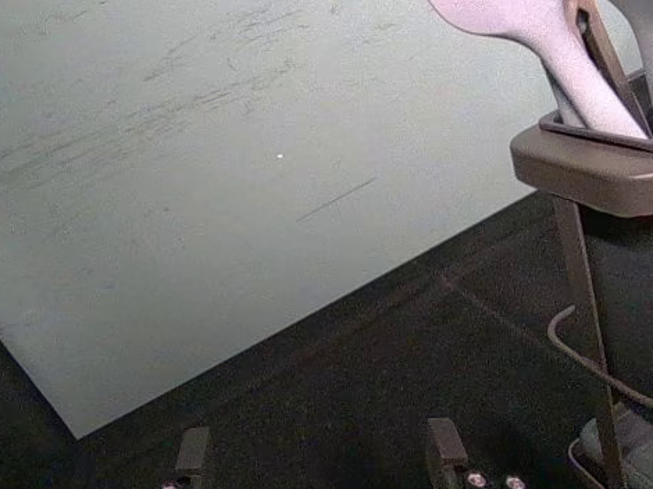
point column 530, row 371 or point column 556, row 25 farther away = Point column 530, row 371
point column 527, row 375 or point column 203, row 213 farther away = Point column 203, row 213
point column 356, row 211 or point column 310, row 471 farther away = Point column 356, row 211
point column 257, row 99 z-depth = 66.5 cm
